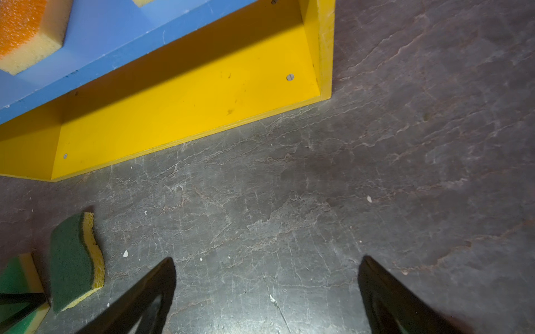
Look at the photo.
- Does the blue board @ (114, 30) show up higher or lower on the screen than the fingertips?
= higher
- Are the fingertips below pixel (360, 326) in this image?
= no
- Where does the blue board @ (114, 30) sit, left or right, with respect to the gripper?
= left
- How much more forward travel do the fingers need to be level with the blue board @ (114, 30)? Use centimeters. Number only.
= 10.3
